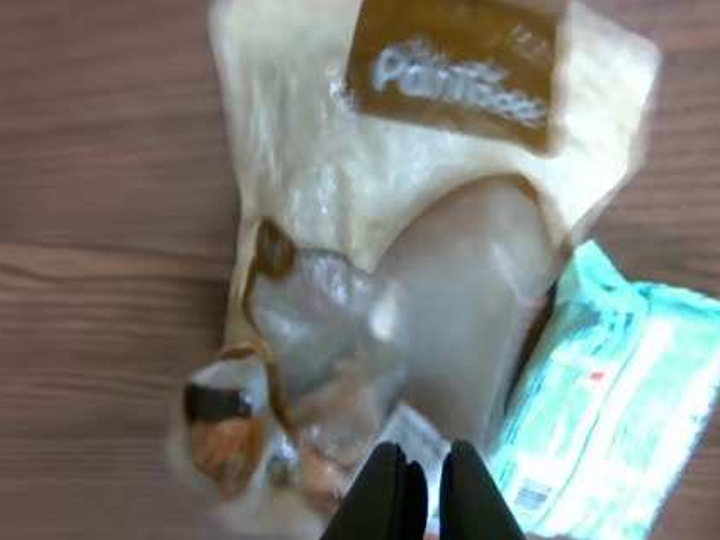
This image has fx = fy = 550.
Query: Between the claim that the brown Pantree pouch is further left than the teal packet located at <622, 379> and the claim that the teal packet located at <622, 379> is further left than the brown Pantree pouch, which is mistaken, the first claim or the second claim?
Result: The second claim
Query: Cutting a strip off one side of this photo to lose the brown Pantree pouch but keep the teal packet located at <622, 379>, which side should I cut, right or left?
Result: Left
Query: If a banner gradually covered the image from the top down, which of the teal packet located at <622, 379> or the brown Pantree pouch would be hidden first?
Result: The brown Pantree pouch
